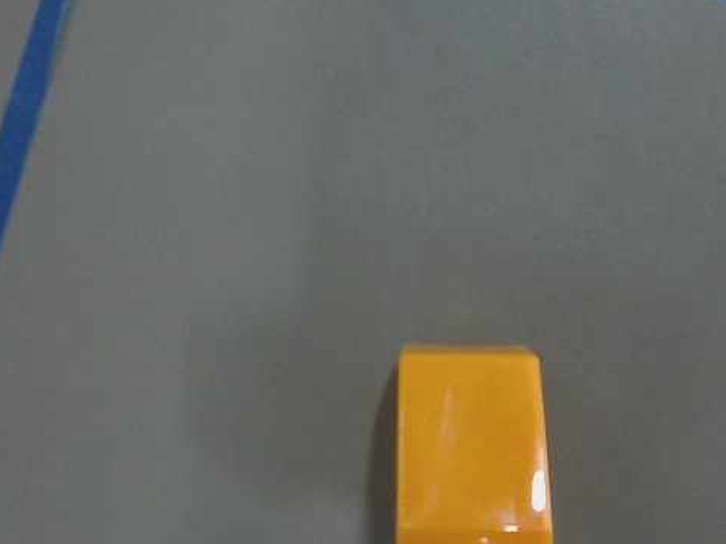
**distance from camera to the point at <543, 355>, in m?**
Approx. 0.182 m.

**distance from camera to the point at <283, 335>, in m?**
Approx. 0.189 m.

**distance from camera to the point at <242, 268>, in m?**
Approx. 0.190 m.

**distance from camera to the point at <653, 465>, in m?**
Approx. 0.179 m.

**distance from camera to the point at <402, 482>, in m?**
Approx. 0.149 m.

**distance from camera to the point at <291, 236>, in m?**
Approx. 0.189 m.

